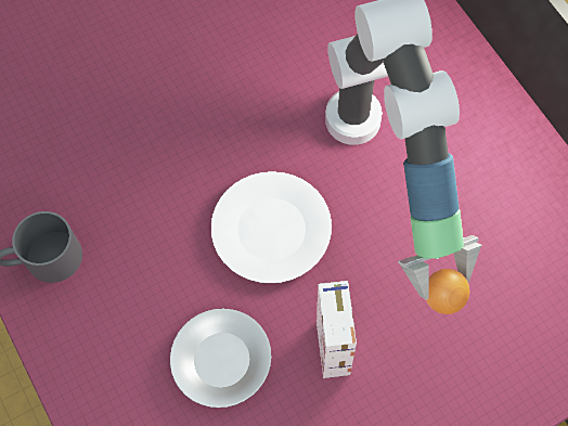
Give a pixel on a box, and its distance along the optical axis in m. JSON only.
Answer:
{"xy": [335, 328], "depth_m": 1.211}

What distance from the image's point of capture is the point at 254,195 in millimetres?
1472

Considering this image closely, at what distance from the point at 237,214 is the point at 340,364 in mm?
303

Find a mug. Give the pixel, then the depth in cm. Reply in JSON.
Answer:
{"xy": [43, 246], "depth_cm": 144.9}

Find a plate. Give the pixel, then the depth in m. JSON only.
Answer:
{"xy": [220, 358], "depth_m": 1.375}

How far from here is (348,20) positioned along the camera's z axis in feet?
5.277

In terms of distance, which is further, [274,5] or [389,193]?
[274,5]

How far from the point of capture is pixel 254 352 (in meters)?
1.373

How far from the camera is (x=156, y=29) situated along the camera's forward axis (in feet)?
5.268

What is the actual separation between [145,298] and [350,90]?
0.436 meters

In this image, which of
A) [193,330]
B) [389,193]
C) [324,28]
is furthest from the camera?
[324,28]

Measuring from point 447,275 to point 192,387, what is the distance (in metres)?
0.403

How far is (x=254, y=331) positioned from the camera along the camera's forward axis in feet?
4.523

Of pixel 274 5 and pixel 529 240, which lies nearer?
pixel 529 240

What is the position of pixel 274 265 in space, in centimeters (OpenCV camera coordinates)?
(-1.4, 7.9, 142.7)

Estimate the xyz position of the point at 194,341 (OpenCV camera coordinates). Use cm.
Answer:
(-13.0, 18.8, 138.2)

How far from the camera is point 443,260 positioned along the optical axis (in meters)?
1.432

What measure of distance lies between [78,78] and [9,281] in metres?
0.359

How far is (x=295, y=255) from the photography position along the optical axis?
4.704ft

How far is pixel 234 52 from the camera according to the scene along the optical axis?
158.6 centimetres
